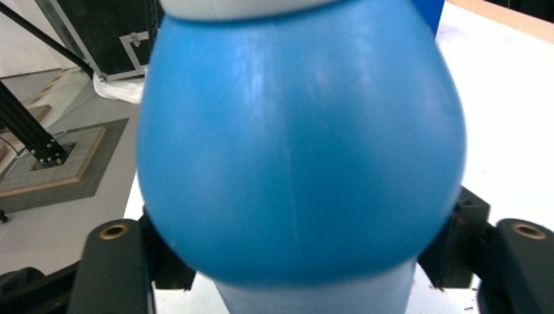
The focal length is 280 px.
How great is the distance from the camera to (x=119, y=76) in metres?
1.91

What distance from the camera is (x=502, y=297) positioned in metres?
0.07

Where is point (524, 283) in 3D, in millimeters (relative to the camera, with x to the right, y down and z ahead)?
(48, 24, 55)

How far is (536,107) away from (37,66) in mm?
3479

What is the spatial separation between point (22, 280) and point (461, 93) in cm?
52.9

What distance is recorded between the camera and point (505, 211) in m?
0.19

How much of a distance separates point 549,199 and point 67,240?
1390 mm

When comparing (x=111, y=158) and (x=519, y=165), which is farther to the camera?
(x=111, y=158)

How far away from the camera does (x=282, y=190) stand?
0.167 ft

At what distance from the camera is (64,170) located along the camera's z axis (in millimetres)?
1388

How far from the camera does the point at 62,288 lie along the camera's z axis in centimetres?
6.7

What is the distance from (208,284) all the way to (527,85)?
0.36 metres

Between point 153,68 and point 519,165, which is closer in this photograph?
point 153,68

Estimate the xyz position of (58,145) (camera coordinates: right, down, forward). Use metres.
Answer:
(-1.132, -0.061, 1.462)

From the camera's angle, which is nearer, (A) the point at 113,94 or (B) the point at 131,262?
(B) the point at 131,262

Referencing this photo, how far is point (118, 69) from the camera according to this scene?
1.88m

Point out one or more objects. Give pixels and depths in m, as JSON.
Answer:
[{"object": "bottle", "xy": [301, 143], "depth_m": 0.049}]

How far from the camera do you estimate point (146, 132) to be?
6.2 centimetres
